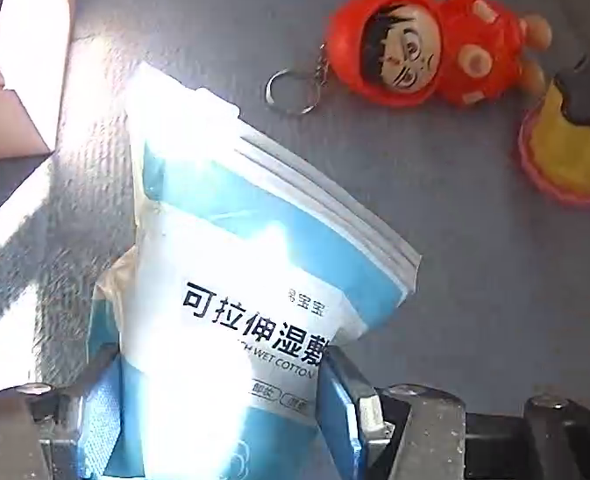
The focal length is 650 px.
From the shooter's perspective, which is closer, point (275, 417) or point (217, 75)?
point (275, 417)

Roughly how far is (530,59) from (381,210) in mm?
97

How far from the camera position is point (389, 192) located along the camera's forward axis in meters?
0.26

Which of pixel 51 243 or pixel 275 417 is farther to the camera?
pixel 51 243

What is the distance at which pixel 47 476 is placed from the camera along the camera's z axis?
0.230ft

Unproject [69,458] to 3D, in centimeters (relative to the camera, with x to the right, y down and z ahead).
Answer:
(-3.2, 3.2, 8.7)

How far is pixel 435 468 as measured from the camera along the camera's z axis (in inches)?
3.04

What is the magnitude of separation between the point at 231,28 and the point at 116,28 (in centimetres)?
5.9

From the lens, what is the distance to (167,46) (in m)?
0.30

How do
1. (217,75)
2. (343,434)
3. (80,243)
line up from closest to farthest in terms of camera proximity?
(343,434) < (80,243) < (217,75)

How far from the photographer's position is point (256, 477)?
120 millimetres

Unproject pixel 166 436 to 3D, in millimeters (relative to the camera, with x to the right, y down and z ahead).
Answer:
(-23, 36, 113)

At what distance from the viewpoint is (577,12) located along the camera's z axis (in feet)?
0.98

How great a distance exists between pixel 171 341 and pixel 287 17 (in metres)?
0.23

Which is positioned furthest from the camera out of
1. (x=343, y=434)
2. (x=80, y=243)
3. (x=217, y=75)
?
(x=217, y=75)

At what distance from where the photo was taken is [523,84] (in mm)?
271

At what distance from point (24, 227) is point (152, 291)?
7.01 inches

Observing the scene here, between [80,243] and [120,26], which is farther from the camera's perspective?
[120,26]

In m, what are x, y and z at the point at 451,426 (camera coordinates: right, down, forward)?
(0.022, 0.026, 0.087)

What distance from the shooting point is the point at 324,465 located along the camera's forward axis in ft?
0.71

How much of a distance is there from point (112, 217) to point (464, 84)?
156 millimetres

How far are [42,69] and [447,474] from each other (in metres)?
0.25

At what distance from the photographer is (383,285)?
127 mm
